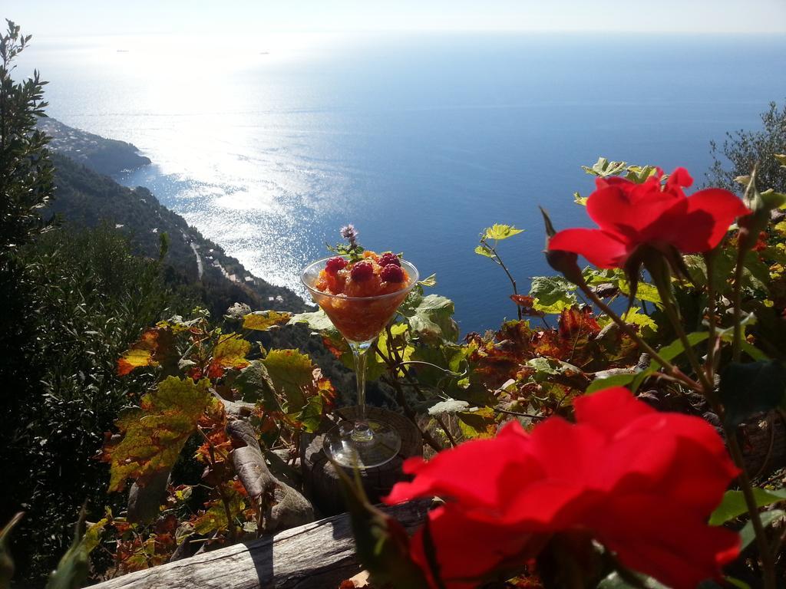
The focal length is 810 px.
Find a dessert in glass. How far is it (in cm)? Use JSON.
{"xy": [361, 326], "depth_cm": 71.2}
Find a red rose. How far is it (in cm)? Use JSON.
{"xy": [649, 218], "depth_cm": 34.7}
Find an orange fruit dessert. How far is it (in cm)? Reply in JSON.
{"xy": [361, 293], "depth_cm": 69.3}
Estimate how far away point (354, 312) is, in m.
0.696
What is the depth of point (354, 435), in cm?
75.0
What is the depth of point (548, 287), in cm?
69.8
